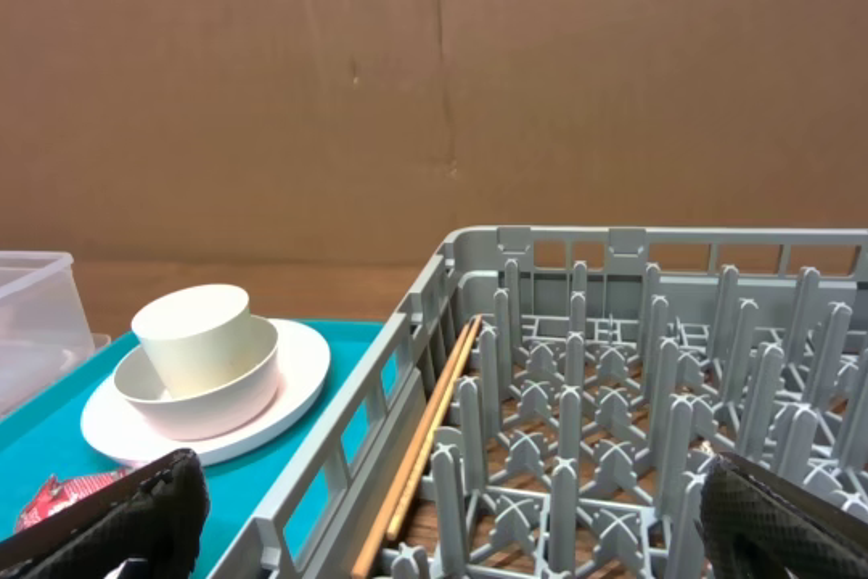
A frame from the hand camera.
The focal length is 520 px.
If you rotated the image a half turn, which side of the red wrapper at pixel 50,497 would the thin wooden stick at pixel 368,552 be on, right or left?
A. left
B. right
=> A
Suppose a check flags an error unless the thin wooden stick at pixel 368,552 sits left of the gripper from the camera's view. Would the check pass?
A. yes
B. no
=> A
